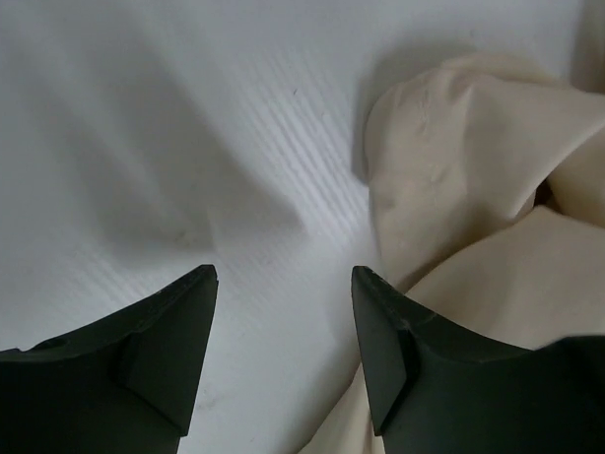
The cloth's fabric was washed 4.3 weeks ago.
What distance is pixel (187, 260) from the camera at (millimetres)?
156mm

how far away is pixel (479, 309) from the point at (459, 167)
Measure in millimetres.
64mm

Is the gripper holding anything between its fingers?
No, nothing is between them.

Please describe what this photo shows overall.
Two dark gripper fingers reach in from the bottom of the view above a smooth, pale surface. A rumpled piece of cream or beige fabric lies on the right side, partly behind the right finger. The lighting is dim, with soft shadows and faint streaky reflections on the surface.

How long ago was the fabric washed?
4.3 weeks ago

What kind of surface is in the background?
A smooth, pale grey or white surface.

